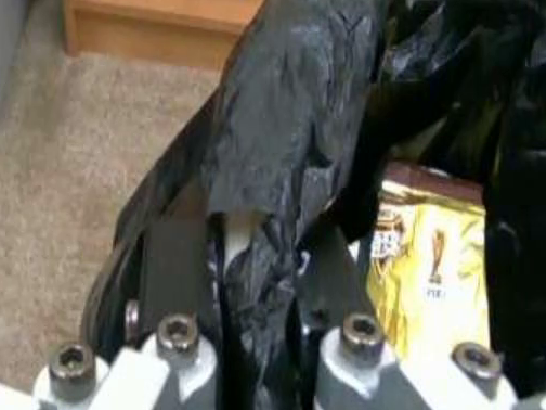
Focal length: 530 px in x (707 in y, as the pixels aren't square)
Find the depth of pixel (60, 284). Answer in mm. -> I'd estimate 497 mm.
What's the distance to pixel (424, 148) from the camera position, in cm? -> About 22.6 cm from the camera.
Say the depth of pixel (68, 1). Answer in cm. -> I'd say 65.0 cm.
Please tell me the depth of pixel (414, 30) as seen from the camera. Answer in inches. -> Close to 6.6 in.
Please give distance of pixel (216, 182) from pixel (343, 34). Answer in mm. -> 42 mm or so.
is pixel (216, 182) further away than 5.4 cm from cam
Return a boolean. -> True
